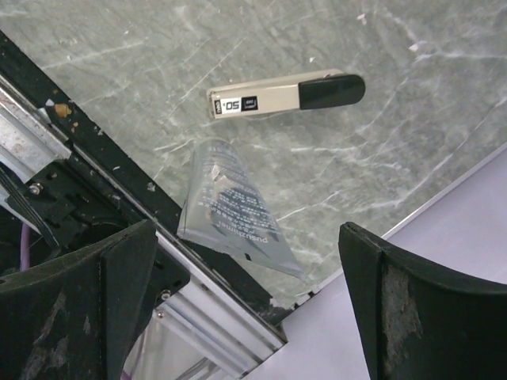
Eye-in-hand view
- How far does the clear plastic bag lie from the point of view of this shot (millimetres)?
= 193
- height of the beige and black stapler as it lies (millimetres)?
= 58
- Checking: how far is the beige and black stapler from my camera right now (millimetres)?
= 284
